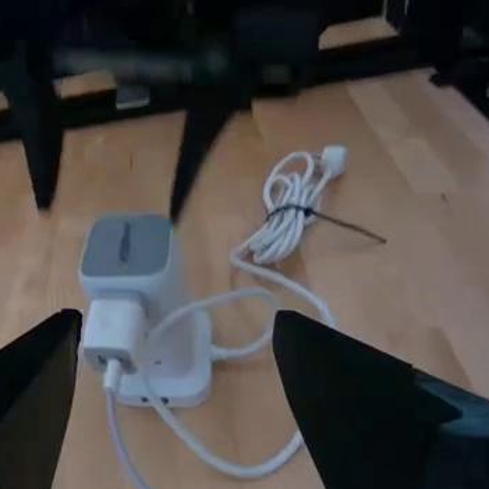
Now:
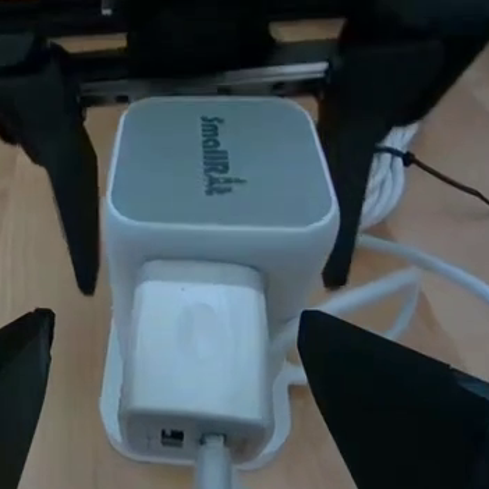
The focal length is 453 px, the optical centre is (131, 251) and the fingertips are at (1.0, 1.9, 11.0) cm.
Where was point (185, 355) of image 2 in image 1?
[105, 330]
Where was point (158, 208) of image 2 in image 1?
[97, 273]
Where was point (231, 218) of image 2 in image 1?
[128, 272]
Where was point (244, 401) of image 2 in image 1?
[124, 342]
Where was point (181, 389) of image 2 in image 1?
[101, 339]
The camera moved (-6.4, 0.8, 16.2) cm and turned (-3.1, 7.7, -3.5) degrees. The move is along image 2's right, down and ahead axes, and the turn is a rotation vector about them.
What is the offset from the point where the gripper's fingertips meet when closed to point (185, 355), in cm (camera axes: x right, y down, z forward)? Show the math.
In image 1: (105, 330)
Lens distortion: small
Without the rotation = (105, 330) rotated by (3.1, -7.7, 3.5) degrees = (39, 302)
Disparity in x = 39 - 185 = -146 px
Pixels from centre = 39 - 131 = -92 px
Depth = (focal length · move right - pixels from centre · move ahead) / disparity = (453 · (-6.4) - (-92) · 16.2) / (-146) = (-2899.2 - (-1490.4)) / (-146) = -1408.8 / (-146) = 9.6 cm
Right of the camera = (x - centre x) · depth / focal length = (185 - 131) · 9.6 / 453 = 1.1 cm
Down from the camera = (y - centre y) · depth / focal length = (355 - 251) · 9.6 / 453 = 2.2 cm
From the fingertips = (right, down, depth) - fingertips = (1.1, 2.2, 9.6) - (1.0, 1.9, 11.0) = (0.1, 0.3, -1.4) cm
Between the fingers? yes
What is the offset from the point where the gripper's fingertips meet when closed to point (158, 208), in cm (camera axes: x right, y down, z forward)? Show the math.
In image 1: (97, 273)
Lens distortion: small
Without the rotation = (97, 273) rotated by (3.1, -7.7, 3.5) degrees = (34, 245)
Disparity in x = 34 - 158 = -124 px
Pixels from centre = 34 - 131 = -97 px
Depth = (focal length · move right - pixels from centre · move ahead) / disparity = (453 · (-6.4) - (-97) · 16.2) / (-124) = (-2899.2 - (-1571.4)) / (-124) = -1327.8 / (-124) = 10.7 cm
Right of the camera = (x - centre x) · depth / focal length = (158 - 131) · 10.7 / 453 = 0.6 cm
Down from the camera = (y - centre y) · depth / focal length = (208 - 251) · 10.7 / 453 = -1.0 cm
From the fingertips = (right, down, depth) - fingertips = (0.6, -1.0, 10.7) - (1.0, 1.9, 11.0) = (-0.4, -2.9, -0.3) cm
Between the fingers? no
